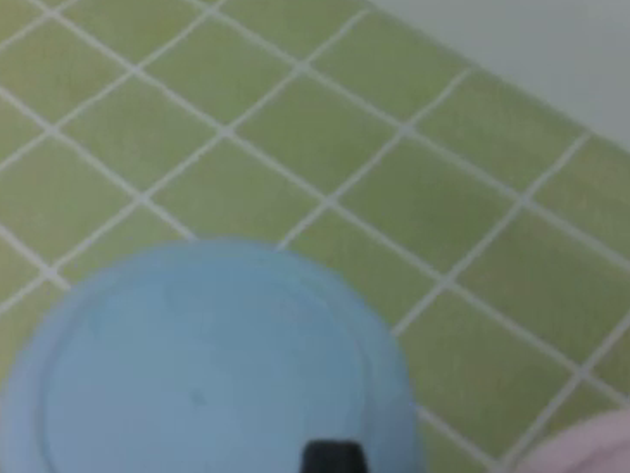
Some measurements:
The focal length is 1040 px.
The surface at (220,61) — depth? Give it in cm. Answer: 42.1 cm.
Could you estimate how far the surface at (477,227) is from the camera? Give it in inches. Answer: 14.5 in.
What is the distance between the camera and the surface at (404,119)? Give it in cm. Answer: 40.0 cm.
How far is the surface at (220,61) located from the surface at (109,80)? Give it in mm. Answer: 45 mm.
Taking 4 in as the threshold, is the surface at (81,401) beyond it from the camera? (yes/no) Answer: Yes.
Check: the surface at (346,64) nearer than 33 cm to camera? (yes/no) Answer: No.
